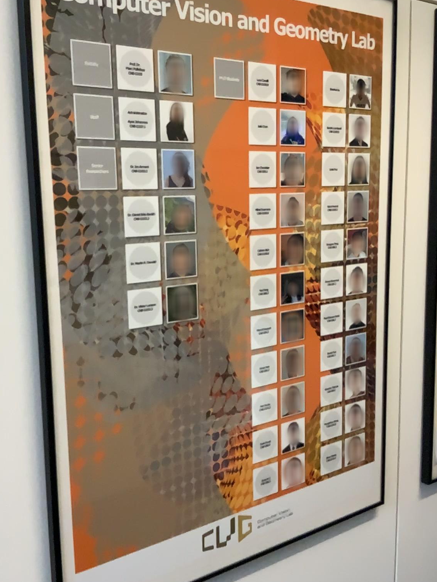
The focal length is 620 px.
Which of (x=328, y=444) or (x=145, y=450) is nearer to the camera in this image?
(x=145, y=450)

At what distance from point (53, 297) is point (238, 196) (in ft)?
1.46

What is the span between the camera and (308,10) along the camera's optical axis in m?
1.35

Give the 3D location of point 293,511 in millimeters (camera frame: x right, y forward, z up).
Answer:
(179, 1497, -529)

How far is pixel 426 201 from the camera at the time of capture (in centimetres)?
169

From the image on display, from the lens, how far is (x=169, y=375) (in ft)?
4.09

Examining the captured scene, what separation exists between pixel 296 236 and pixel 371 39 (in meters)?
0.52

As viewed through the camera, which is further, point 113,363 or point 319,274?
point 319,274

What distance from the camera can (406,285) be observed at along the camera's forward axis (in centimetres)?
167

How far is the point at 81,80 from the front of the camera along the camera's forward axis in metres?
1.07

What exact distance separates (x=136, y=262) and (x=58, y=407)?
0.99 feet

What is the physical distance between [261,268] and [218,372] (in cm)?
24

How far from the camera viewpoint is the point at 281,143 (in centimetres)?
135

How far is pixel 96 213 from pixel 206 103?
12.6 inches

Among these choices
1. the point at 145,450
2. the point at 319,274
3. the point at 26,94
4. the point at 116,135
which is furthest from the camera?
the point at 319,274

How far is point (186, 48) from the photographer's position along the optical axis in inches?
46.7

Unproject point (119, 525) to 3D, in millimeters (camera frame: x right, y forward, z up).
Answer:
(-195, 1221, -464)

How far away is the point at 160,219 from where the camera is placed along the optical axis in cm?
119

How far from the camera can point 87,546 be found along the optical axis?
118cm

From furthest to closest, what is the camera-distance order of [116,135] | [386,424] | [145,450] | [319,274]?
[386,424] > [319,274] > [145,450] > [116,135]

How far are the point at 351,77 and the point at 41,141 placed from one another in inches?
30.4

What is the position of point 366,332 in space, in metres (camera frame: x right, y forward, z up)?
(0.37, 1.58, -0.10)

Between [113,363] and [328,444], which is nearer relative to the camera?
[113,363]
